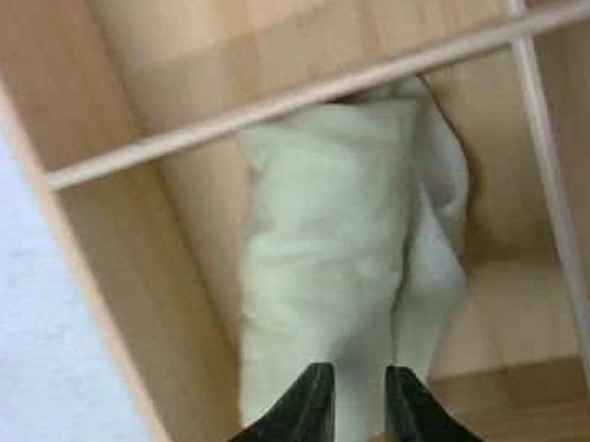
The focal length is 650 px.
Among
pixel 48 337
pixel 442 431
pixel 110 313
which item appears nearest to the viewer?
pixel 442 431

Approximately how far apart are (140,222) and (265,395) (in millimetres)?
58

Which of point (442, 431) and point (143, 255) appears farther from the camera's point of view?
point (143, 255)

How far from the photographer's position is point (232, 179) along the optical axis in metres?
0.191

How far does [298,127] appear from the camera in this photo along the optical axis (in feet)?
0.467

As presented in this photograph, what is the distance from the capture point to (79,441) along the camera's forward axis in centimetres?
24.5

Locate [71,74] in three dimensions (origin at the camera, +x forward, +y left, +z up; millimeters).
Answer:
(172, 55, 36)

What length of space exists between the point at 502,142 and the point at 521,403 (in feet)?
0.259

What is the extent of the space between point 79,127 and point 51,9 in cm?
3.0

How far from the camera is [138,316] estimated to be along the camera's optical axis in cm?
17.1

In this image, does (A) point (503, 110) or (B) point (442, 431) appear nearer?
(B) point (442, 431)

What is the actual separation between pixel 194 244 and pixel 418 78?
0.272 feet

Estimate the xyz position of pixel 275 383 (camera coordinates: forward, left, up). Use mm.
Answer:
(162, 5, -41)

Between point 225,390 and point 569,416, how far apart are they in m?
0.103

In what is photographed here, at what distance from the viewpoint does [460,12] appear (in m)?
0.160

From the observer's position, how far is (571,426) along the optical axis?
16.9 centimetres

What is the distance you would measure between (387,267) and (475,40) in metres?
0.057

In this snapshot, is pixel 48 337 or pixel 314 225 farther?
pixel 48 337

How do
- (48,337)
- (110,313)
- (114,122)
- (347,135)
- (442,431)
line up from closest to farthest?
(442,431) → (347,135) → (110,313) → (114,122) → (48,337)

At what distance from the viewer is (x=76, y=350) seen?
0.761ft

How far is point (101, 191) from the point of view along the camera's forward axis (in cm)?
17.0

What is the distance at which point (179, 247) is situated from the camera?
0.196 meters

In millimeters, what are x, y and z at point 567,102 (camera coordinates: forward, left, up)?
(158, -68, 29)
